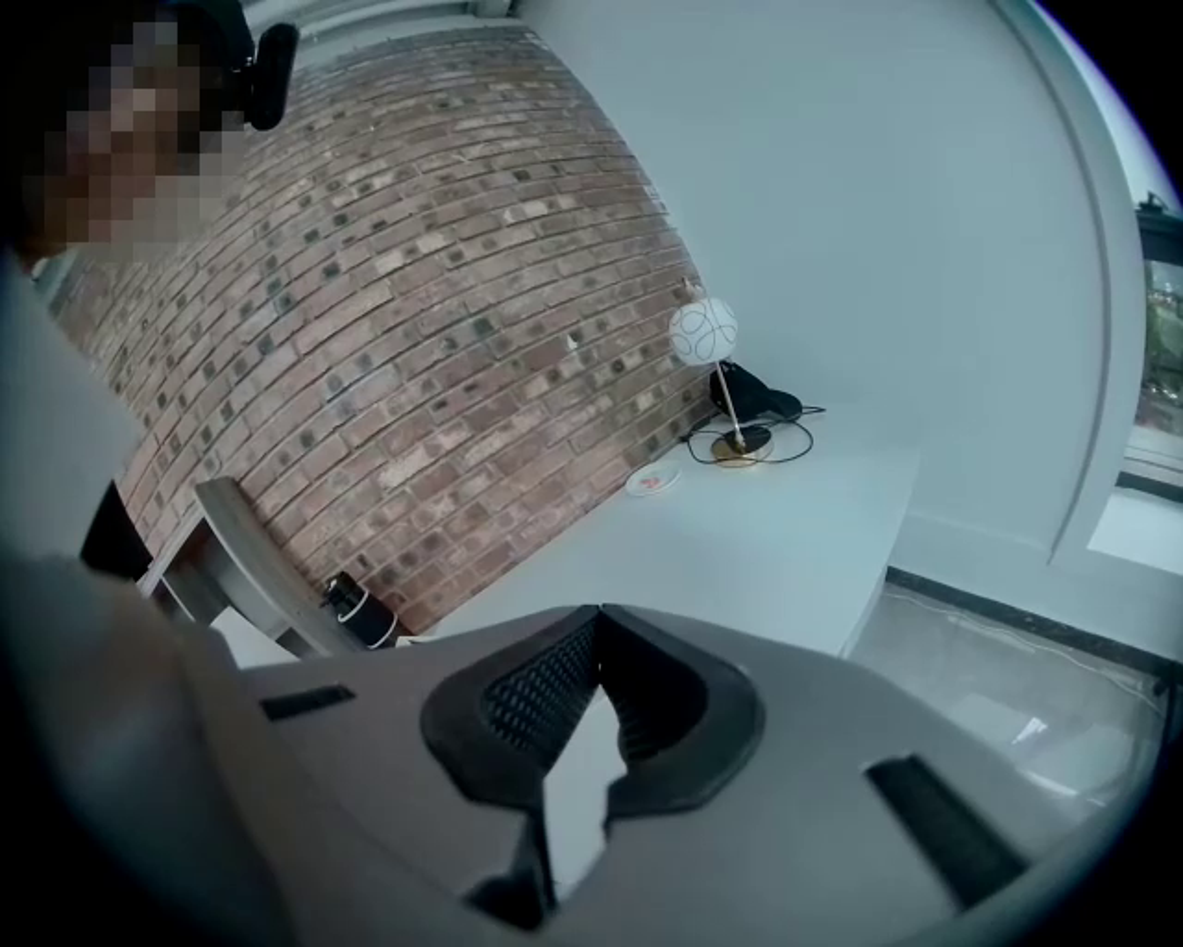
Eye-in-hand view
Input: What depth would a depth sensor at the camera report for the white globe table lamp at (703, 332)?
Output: 44.2 cm
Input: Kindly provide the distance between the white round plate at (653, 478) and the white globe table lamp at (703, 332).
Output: 38.3 cm
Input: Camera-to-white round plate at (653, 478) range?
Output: 71.9 cm
